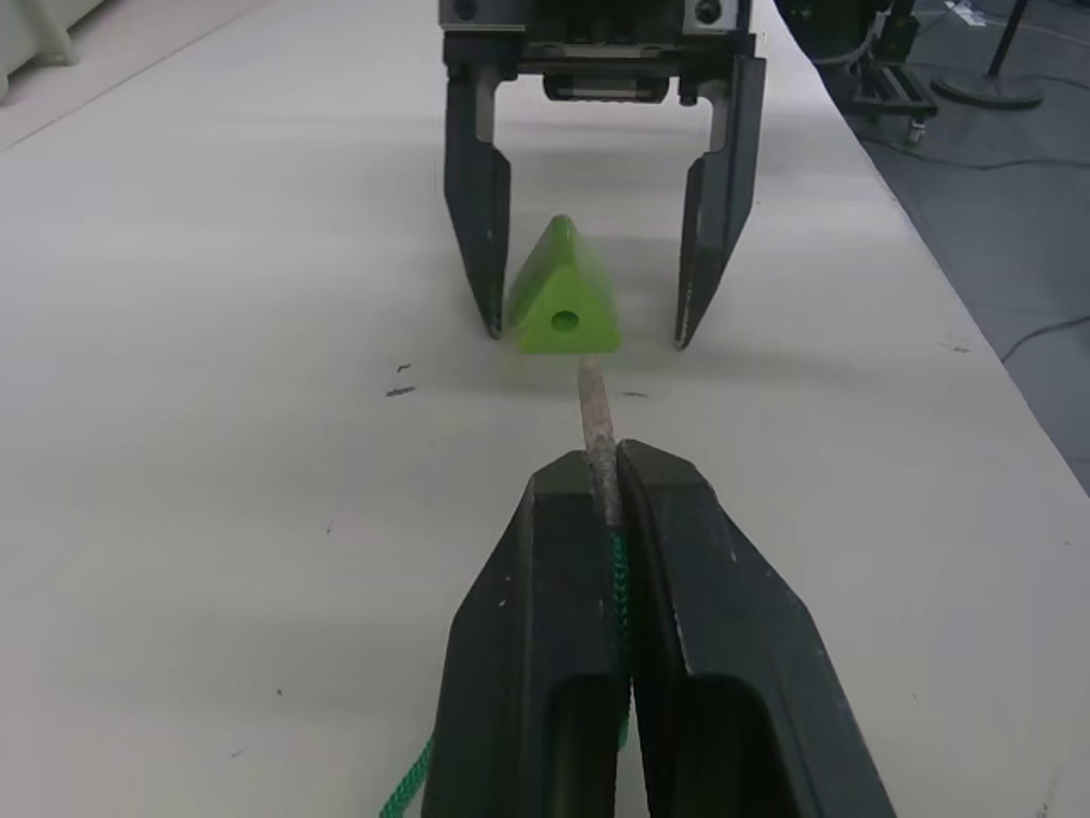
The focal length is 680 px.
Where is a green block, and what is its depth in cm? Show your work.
Location: (562, 314)
Edge pixels: (564, 217), (564, 353)
Apparent size = 353 - 217 = 136 px
Physical size ≈ 3.8 cm
Distance from the camera = focal length · physical size / apparent size = 680 · 3.8 / 136 = 19.0 cm
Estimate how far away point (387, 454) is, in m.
0.161
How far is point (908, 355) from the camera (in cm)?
18.8
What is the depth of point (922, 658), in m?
0.121
